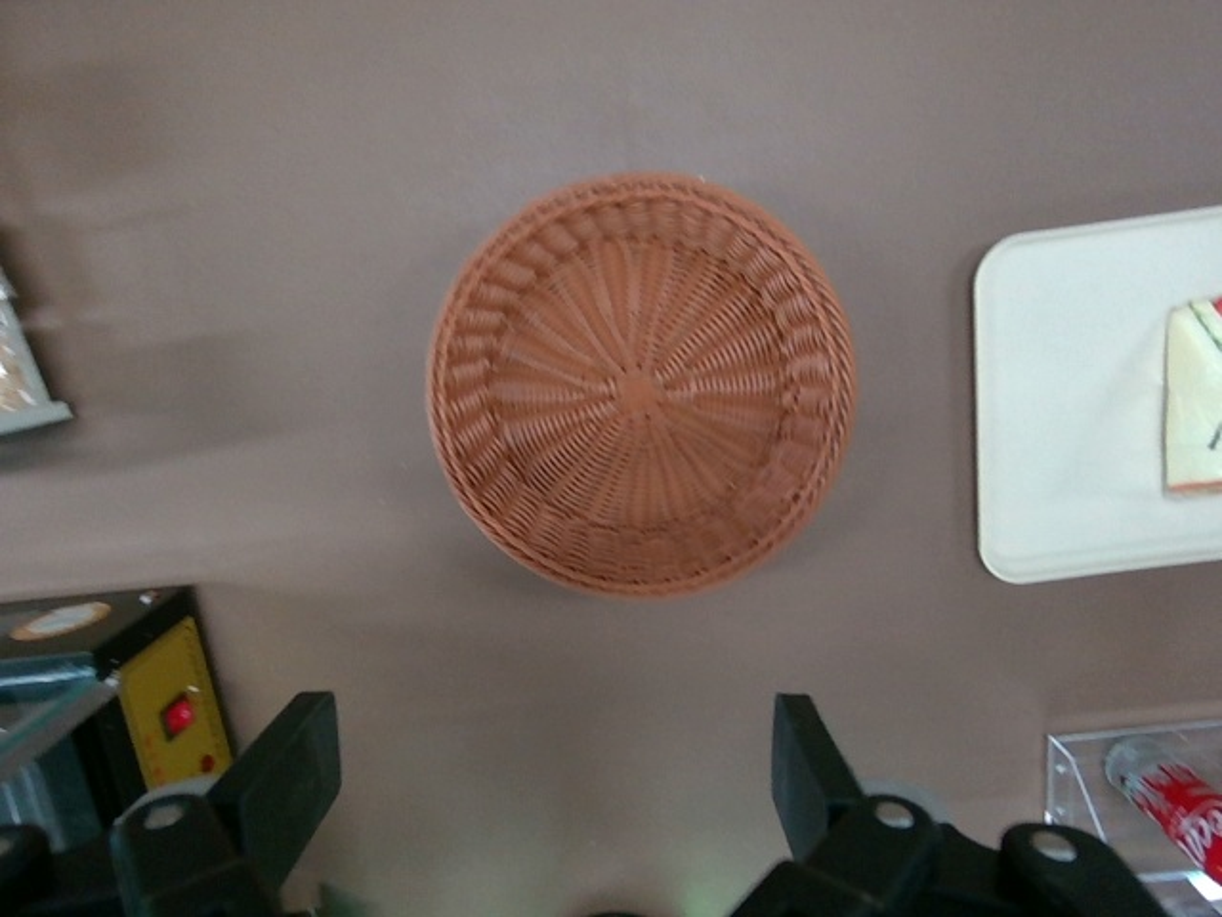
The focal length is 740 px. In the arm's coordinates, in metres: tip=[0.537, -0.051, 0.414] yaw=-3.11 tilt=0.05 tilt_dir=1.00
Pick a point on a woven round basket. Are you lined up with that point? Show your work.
Woven round basket: at (642, 390)
Where the gripper would land: (611, 427)
Offset right in the image: about 0.023 m
Offset up in the image: about 0.027 m
Image right, in the arm's axes = (cos(yaw), sin(yaw)) = (cos(-3.11), sin(-3.11)) = (-1.000, -0.032)
Image up, in the arm's axes = (-sin(yaw), cos(yaw)) = (0.032, -1.000)
Move = offset right * image right + offset up * image up = 0.023 * (-1.000, -0.032) + 0.027 * (0.032, -1.000) = (-0.022, -0.028) m
New position = tip + move = (0.537, -0.051) + (-0.022, -0.028) = (0.515, -0.079) m
Distance to move = sqrt((-0.022)^2 + (-0.028)^2) = 0.036 m
Lined up (within 0.02 m)? 0.036 >= 0.02, so no
